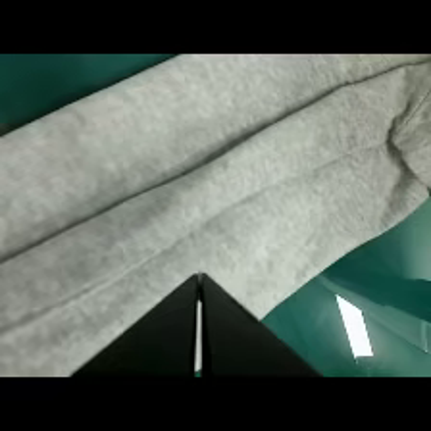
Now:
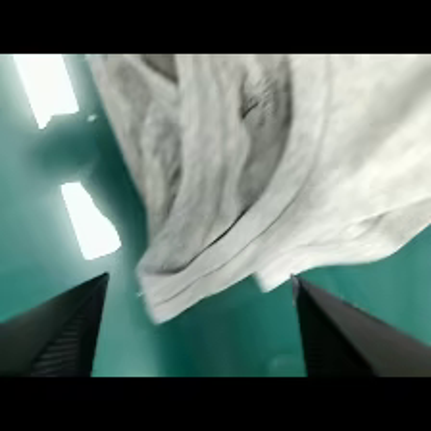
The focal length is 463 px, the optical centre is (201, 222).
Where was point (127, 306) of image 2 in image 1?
out of view
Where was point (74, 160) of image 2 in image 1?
out of view
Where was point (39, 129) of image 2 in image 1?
out of view
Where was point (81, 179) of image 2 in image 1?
out of view
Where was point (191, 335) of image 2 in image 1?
out of view
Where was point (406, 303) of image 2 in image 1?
out of view
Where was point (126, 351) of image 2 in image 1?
out of view
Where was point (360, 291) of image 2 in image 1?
out of view
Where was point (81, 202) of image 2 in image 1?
out of view
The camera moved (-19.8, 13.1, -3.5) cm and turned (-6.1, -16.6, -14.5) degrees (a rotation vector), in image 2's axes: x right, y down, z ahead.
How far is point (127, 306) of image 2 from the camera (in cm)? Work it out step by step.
Same point in image 1: out of view, so can't triangulate
Estimated depth ≈ 30.1 cm
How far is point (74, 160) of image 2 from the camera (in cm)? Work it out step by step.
Same point in image 1: out of view, so can't triangulate
Estimated depth ≈ 26.7 cm
